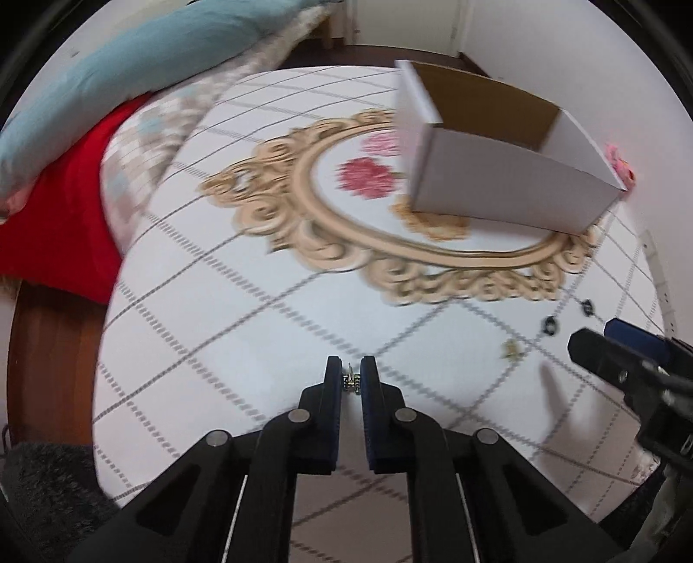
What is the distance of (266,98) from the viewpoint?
0.240 m

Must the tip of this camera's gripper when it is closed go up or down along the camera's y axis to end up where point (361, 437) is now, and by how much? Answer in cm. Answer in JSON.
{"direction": "down", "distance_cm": 3.7}

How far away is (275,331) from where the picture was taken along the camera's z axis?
14.0cm

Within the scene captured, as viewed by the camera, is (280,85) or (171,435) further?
(280,85)

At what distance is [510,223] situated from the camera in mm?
171

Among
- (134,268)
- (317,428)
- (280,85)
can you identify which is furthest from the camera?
(280,85)

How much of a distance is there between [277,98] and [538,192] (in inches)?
11.11

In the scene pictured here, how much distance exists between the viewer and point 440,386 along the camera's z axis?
129 mm

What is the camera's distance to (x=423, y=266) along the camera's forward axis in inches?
6.12

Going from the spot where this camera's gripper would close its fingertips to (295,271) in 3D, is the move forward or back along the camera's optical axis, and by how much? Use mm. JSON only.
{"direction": "forward", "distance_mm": 23}

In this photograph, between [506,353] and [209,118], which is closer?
[506,353]

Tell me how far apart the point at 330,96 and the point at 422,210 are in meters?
0.193

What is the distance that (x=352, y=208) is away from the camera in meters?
0.171

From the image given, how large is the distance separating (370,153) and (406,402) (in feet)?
0.607

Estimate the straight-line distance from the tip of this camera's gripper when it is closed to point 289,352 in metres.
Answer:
0.032

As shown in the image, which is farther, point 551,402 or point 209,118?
point 209,118

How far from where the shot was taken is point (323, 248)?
16.0 cm

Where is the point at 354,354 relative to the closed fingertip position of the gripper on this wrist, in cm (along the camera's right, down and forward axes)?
(0.3, -0.4, 0.5)

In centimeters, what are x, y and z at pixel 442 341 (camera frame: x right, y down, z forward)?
(5.1, 2.6, 13.9)

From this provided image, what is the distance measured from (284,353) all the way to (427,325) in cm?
7.9

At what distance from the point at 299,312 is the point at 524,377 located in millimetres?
140

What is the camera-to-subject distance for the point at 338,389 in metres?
0.092

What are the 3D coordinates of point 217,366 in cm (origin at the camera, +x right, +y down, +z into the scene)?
(-7.3, 4.0, 13.1)

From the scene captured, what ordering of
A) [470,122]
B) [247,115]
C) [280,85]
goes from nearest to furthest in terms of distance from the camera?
[470,122] < [247,115] < [280,85]

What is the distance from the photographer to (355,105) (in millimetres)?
228

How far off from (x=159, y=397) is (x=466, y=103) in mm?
330

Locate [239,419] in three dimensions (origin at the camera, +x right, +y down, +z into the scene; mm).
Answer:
(-58, 66, 121)
